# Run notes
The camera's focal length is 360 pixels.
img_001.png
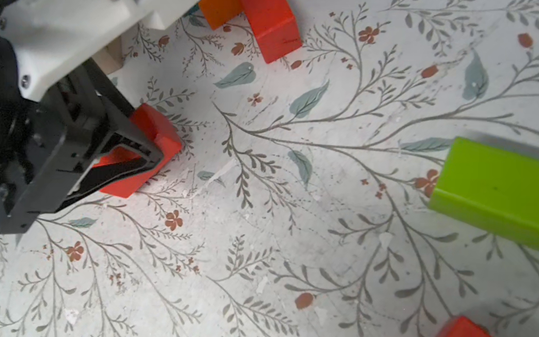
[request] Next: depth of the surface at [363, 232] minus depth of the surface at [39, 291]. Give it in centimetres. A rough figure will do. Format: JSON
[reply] {"value_cm": -4}
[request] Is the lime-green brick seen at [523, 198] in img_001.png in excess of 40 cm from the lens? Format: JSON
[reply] {"value": false}
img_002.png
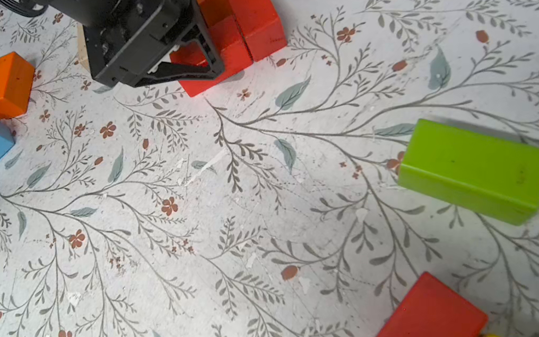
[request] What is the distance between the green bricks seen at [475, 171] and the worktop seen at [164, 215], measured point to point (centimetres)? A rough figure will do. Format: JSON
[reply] {"value_cm": 20}
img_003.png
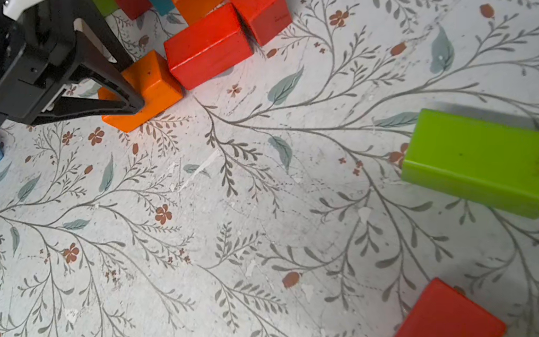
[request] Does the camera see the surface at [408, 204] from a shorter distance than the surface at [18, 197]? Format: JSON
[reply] {"value": true}
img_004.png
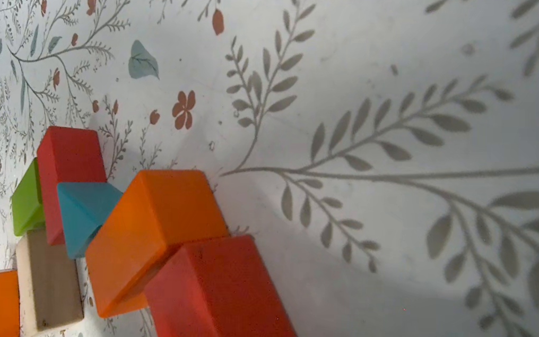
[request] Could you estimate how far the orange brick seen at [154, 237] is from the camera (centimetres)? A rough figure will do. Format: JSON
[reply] {"value_cm": 11}
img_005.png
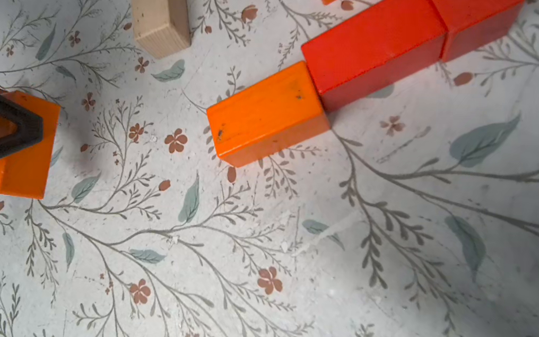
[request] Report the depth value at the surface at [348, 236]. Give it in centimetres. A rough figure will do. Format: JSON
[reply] {"value_cm": 19}
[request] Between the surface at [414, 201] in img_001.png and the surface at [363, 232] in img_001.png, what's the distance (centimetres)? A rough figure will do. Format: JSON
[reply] {"value_cm": 3}
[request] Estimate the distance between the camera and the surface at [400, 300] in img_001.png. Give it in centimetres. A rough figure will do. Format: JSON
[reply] {"value_cm": 20}
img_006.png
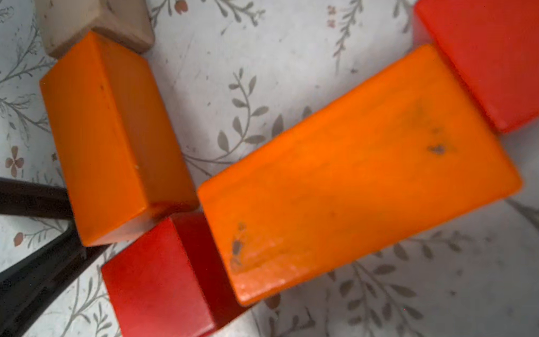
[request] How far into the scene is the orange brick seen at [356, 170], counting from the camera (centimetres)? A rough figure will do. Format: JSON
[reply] {"value_cm": 8}
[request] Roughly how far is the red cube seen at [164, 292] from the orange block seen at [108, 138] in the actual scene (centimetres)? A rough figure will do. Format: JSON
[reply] {"value_cm": 5}
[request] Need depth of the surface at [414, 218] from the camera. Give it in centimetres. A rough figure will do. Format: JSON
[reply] {"value_cm": 7}
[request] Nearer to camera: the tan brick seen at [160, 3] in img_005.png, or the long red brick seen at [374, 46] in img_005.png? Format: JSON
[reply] {"value": "long red brick"}
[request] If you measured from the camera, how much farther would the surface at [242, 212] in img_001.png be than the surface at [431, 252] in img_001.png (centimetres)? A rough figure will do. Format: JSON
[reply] {"value_cm": 3}
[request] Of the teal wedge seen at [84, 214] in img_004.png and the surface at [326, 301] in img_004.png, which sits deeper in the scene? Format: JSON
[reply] {"value": "teal wedge seen at [84, 214] in img_004.png"}
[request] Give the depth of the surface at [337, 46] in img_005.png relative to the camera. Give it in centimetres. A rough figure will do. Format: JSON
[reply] {"value_cm": 19}
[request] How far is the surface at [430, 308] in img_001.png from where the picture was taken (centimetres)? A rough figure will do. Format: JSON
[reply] {"value_cm": 19}
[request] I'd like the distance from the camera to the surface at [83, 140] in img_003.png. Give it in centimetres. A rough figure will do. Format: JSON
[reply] {"value_cm": 30}
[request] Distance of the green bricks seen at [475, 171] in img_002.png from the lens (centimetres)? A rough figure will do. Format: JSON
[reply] {"value_cm": 20}
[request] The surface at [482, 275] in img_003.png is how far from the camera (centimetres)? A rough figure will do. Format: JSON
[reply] {"value_cm": 19}
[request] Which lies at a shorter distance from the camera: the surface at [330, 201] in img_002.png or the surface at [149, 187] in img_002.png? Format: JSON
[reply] {"value": "surface at [330, 201] in img_002.png"}
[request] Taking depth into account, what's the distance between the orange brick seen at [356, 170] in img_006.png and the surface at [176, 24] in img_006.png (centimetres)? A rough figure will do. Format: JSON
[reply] {"value_cm": 9}
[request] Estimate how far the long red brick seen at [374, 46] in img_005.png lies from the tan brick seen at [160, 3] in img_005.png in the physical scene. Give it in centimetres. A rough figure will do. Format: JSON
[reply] {"value_cm": 14}
